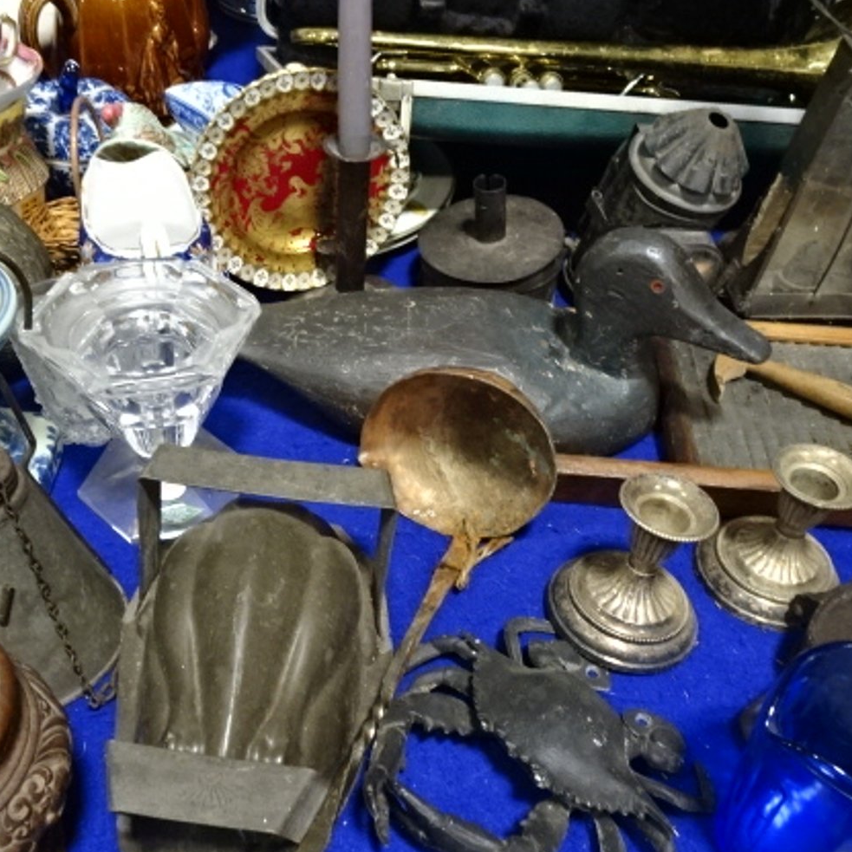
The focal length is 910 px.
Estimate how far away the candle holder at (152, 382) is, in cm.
50.2
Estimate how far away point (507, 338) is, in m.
0.486
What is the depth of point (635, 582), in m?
0.428
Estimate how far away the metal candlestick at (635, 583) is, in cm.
46.8
